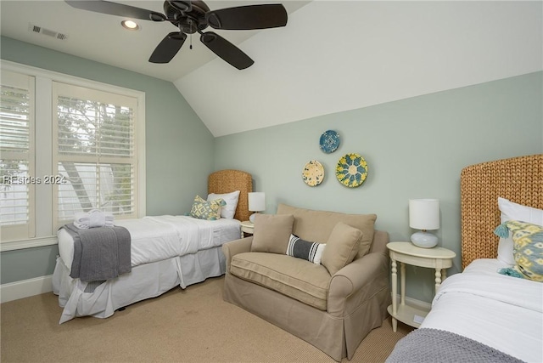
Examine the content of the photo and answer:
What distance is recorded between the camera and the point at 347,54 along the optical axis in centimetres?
245

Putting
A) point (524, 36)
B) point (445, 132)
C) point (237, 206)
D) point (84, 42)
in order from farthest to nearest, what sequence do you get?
point (237, 206), point (84, 42), point (445, 132), point (524, 36)

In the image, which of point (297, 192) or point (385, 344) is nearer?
point (385, 344)

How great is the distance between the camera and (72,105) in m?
3.22

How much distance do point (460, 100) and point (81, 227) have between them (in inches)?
150

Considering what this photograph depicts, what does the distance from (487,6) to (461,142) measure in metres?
0.99

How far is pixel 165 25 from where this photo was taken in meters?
2.57

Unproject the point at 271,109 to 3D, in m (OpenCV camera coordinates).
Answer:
(0.01, -1.00, 3.50)

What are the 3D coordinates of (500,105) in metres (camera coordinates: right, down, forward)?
(1.82, -0.60, 2.01)

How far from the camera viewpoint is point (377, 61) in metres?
2.38

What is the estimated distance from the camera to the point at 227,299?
108 inches

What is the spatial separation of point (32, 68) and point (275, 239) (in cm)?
341

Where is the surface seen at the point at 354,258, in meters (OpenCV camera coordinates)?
(0.74, 0.69, 2.25)

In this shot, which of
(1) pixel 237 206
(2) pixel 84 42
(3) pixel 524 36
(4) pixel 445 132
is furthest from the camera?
(1) pixel 237 206

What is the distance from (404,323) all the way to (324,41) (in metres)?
2.67

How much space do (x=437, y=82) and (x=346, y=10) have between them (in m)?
1.02

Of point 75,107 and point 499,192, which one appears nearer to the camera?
point 499,192

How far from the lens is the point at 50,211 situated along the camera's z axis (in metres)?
3.03

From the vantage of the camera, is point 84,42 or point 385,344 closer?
point 385,344

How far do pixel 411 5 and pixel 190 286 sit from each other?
11.7ft

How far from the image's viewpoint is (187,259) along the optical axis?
310cm

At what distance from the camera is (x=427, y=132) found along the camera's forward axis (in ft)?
7.74

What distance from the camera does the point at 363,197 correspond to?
2.79m
